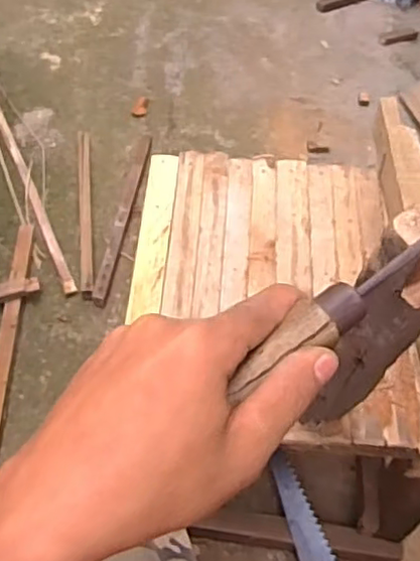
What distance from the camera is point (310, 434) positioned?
0.646 metres

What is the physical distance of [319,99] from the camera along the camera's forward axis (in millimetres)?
1555

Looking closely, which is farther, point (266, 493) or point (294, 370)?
point (266, 493)

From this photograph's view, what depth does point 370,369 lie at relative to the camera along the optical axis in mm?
591

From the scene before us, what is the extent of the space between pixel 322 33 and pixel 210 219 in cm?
111.1

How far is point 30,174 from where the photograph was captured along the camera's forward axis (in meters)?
1.355

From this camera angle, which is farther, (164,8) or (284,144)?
(164,8)

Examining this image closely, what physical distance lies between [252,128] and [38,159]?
49.9 cm

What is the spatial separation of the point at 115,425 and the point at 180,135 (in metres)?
1.303

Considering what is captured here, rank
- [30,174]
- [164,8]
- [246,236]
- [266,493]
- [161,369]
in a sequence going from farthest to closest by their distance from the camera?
[164,8], [30,174], [266,493], [246,236], [161,369]

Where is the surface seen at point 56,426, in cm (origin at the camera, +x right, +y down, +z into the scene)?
(-6.0, 5.7, 24.4)

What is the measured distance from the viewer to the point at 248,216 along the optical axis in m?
0.806

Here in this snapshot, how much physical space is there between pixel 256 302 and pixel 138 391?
0.071 metres

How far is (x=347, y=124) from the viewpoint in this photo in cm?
148.5

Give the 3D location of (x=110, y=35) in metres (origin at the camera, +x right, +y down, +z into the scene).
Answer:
(-0.267, -0.651, 1.664)

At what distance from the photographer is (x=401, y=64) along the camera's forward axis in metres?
1.596

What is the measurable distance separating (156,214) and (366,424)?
35.3cm

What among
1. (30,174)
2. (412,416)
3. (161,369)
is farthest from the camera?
(30,174)

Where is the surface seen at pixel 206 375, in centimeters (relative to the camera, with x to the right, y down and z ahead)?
(-0.2, 3.5, 23.9)

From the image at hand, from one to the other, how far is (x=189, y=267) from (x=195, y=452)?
1.741 ft

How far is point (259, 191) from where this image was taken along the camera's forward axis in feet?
2.722

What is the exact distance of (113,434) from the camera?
0.747ft

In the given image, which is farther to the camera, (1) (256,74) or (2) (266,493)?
(1) (256,74)
